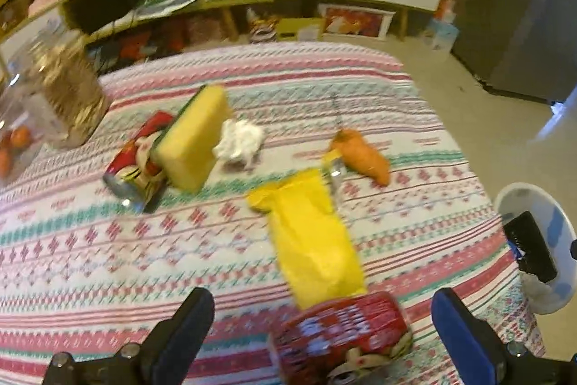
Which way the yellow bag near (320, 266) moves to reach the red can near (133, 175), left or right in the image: left.
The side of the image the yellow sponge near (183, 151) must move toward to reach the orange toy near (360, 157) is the right.
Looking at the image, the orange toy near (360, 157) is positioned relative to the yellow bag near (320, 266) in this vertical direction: up.
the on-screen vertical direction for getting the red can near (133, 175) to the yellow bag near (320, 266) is down
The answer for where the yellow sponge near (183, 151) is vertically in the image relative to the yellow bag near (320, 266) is up.
